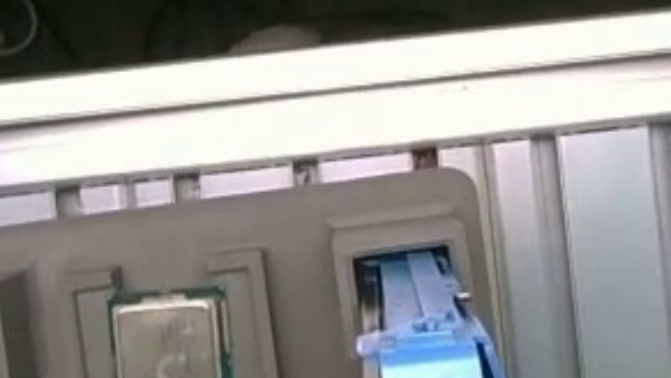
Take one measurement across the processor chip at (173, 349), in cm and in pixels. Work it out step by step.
True size ~ 3.4 cm
Endpoints: (116, 353), (224, 346)
Size in the image = sqrt((224 - 116)**2 + (353 - 346)**2) = 108 px
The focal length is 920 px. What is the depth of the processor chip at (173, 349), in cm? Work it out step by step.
Depth = focal length * true size / size in the image = 920 * 3.4 / 108 = 29.0 cm
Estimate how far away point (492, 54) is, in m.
0.302
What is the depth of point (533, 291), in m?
0.302
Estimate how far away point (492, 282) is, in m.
0.303
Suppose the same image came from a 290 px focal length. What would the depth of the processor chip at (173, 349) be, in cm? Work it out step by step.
Depth = focal length * true size / size in the image = 290 * 3.4 / 108 = 9.1 cm
